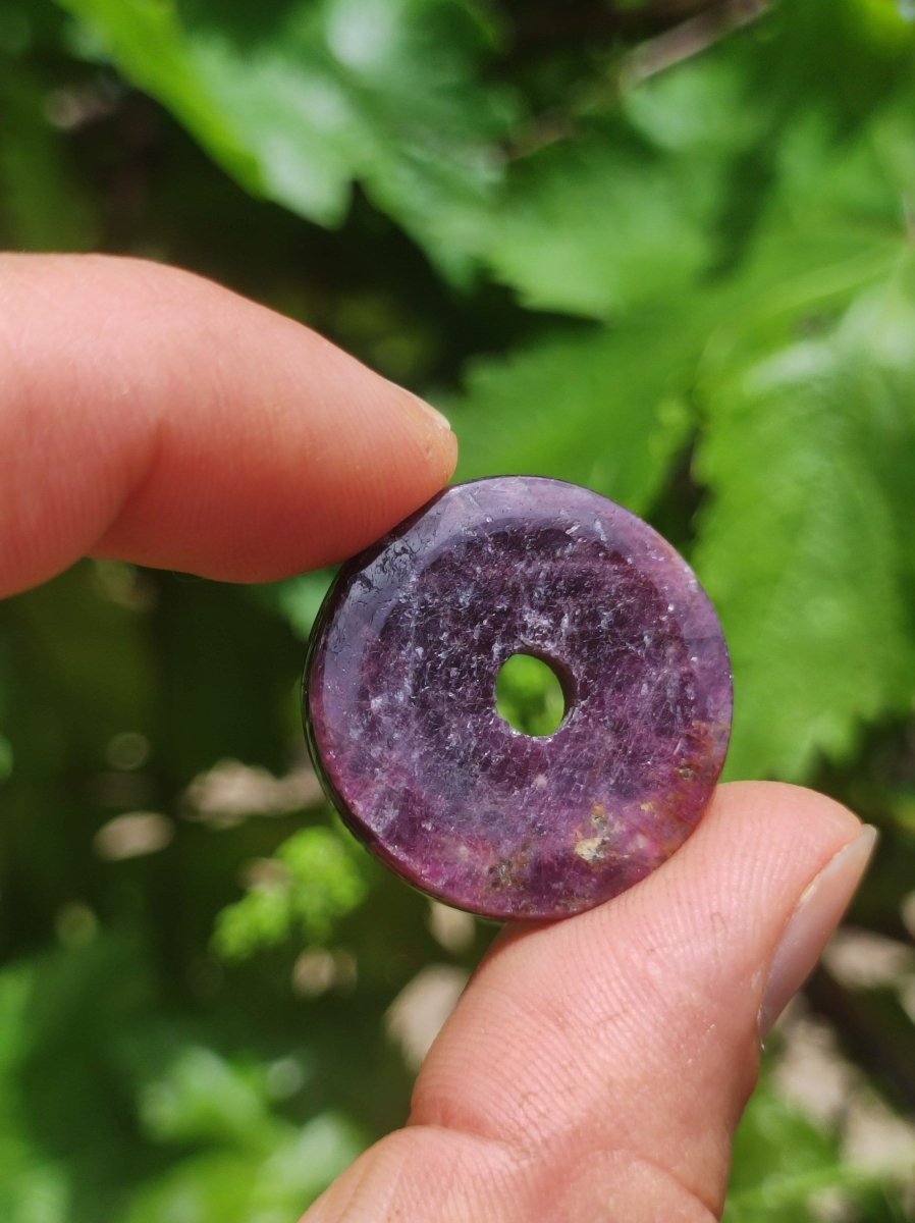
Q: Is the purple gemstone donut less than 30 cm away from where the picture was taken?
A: yep
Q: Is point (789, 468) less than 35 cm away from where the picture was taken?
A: yep
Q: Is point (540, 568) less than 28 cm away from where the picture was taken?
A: yep
